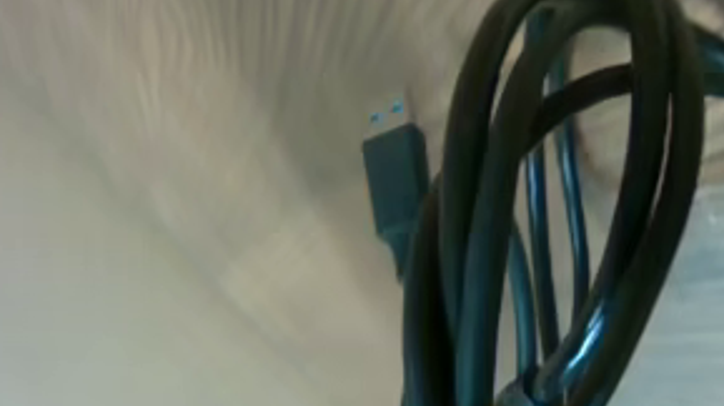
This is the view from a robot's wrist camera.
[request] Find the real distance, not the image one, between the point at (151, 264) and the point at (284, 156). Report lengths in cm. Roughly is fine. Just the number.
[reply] 48
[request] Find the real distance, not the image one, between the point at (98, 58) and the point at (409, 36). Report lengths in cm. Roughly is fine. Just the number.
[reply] 34
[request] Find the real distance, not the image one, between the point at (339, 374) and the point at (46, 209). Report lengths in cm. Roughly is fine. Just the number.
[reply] 33
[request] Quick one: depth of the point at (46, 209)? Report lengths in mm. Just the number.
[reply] 813
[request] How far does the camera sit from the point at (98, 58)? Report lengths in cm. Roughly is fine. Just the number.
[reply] 52
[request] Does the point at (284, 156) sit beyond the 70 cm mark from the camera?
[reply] No
